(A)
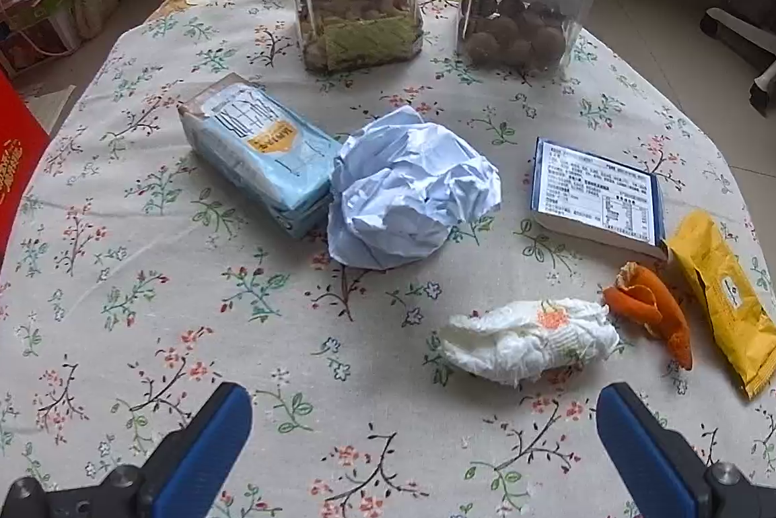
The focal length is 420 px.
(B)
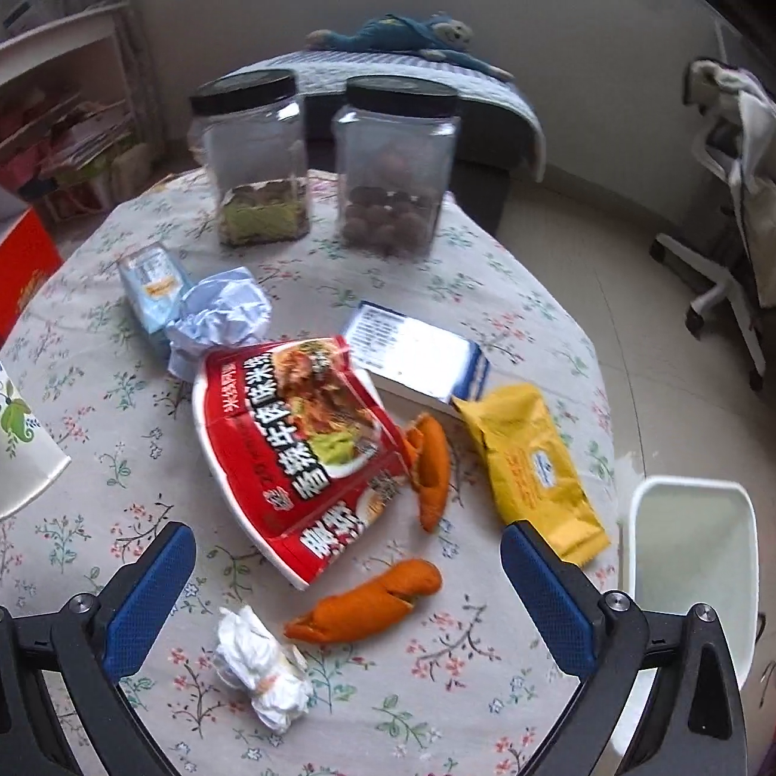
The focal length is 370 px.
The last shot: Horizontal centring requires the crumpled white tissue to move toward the right.
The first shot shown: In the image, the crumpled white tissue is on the right.
